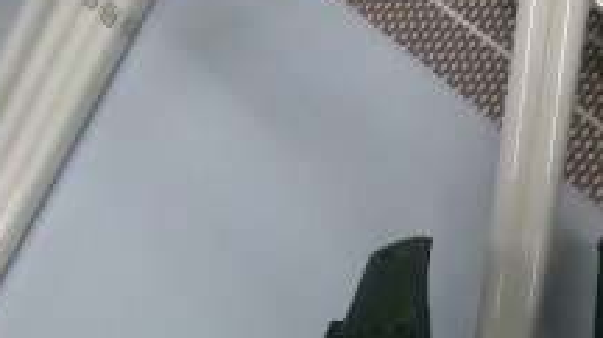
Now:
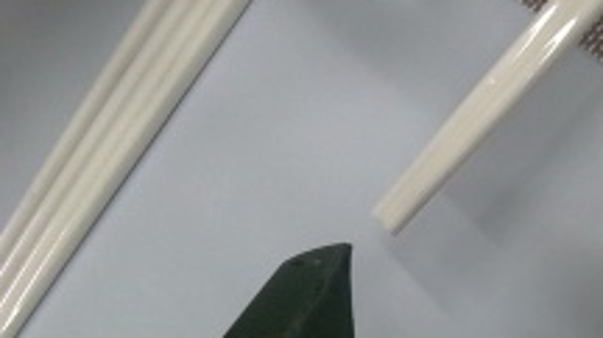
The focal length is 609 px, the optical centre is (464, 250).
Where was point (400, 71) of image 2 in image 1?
[302, 150]
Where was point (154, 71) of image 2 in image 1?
[21, 142]
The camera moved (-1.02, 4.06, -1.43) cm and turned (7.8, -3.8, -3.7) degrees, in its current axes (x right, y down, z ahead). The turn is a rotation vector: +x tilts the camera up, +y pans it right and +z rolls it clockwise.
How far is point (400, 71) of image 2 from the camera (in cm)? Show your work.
In image 1: (302, 150)
Lens distortion: small
Without the rotation = (302, 150) rotated by (-7.8, 3.8, 3.7) degrees = (350, 226)
Disparity in y = 226 - 71 = 155 px
Pixels from centre = 226 - 250 = -24 px
Depth = (focal length × move down - pixels from centre × move ahead) / disparity = (609 × 4.06 - (-24) × (-1.43)) / 155 = (2472.54 - 34.32) / 155 = 2438.22 / 155 = 15.7 cm
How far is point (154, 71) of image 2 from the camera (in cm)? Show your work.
In image 1: (21, 142)
Lens distortion: small
Without the rotation = (21, 142) rotated by (-7.8, 3.8, 3.7) degrees = (91, 204)
Disparity in y = 204 - 71 = 133 px
Pixels from centre = 204 - 250 = -46 px
Depth = (focal length × move down - pixels from centre × move ahead) / disparity = (609 × 4.06 - (-46) × (-1.43)) / 133 = (2472.54 - 65.78) / 133 = 2406.76 / 133 = 18.1 cm
